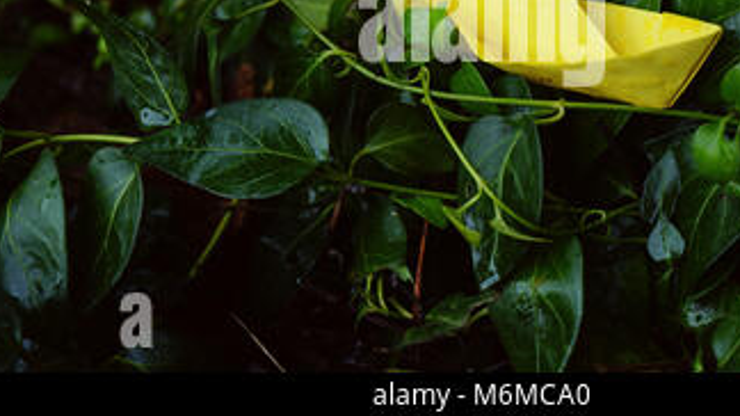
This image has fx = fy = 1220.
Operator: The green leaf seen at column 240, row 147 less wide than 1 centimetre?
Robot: no
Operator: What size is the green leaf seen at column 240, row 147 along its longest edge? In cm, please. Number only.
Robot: 6.7
